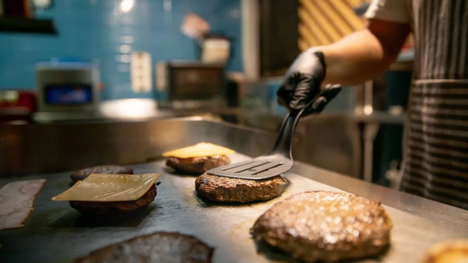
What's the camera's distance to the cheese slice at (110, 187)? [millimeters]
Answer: 483
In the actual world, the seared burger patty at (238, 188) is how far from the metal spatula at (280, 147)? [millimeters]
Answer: 117
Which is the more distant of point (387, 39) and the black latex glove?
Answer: point (387, 39)
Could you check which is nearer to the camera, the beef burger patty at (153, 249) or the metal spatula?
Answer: beef burger patty
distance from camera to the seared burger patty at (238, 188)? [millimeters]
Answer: 492
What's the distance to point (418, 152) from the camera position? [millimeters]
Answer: 669
